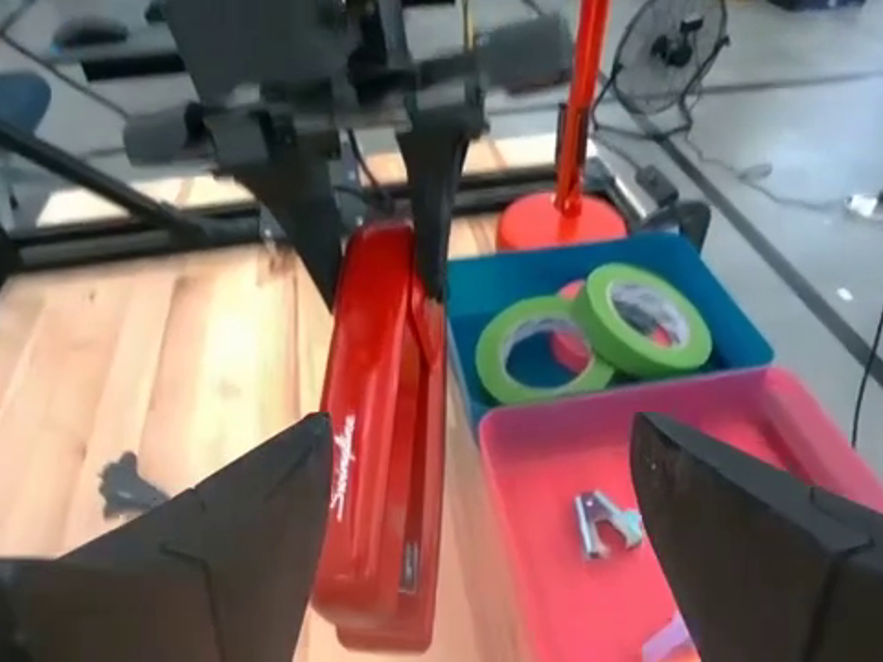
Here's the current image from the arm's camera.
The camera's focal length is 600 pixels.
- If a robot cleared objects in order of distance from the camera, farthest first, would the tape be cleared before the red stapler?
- Yes.
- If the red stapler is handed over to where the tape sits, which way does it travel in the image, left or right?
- Right.
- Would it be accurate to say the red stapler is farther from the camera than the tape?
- No.
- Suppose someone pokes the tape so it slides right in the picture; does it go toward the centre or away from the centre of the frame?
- Away from the centre.
